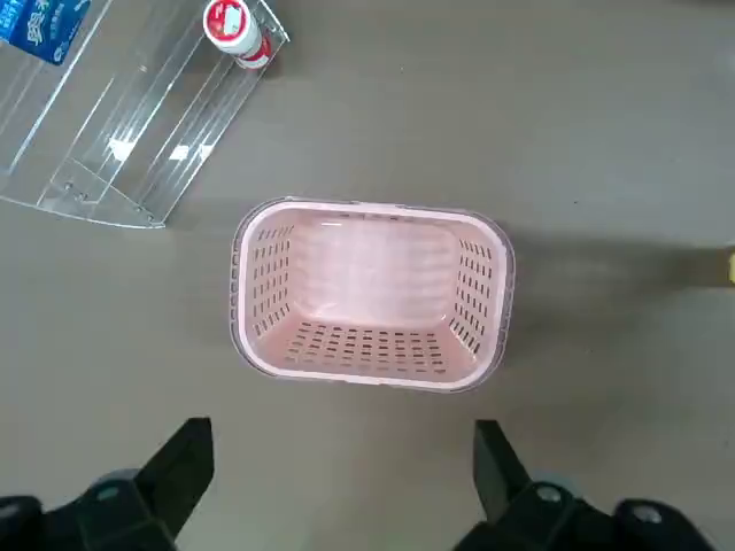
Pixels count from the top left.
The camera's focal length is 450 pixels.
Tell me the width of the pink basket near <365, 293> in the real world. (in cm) 19.7 cm
